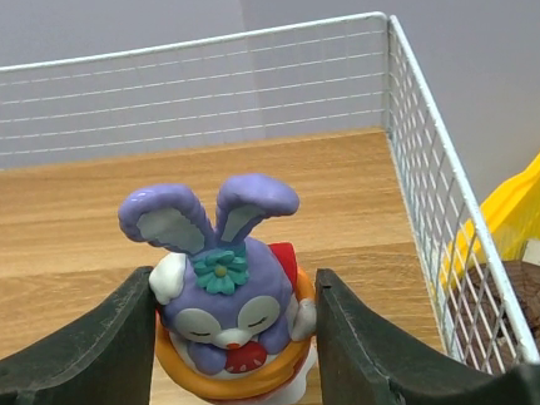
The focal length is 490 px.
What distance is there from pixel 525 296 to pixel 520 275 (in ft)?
0.070

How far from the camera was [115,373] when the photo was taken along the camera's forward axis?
0.091 metres

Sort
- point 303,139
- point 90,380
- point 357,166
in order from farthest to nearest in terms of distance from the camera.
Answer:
point 303,139 > point 357,166 > point 90,380

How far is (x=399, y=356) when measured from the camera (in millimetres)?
81

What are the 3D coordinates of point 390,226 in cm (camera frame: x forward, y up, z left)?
(24.4, -1.2, -5.9)

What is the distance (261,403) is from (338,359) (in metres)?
0.066

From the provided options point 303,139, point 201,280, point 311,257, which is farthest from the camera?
point 303,139

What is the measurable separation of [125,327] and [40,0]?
1.726 ft

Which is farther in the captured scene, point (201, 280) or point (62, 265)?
point (62, 265)

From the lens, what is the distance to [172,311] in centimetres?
12.4

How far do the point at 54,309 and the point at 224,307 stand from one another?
0.150 meters

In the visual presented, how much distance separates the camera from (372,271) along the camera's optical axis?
22.7cm

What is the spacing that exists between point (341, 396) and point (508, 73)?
1.720ft

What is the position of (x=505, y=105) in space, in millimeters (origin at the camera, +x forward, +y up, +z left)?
(554, 107, -262)

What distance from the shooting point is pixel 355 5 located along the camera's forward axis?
60.4 centimetres

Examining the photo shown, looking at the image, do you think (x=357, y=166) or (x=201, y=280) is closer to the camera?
(x=201, y=280)

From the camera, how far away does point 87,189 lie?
29.9 centimetres

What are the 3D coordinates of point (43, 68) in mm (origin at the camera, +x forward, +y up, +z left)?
(280, 77, 131)

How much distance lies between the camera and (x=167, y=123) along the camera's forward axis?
26.05 inches

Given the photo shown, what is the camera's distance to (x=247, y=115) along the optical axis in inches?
30.73

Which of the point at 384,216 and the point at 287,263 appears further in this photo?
the point at 384,216

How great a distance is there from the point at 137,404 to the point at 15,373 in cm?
3.9

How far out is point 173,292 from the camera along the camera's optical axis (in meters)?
0.123
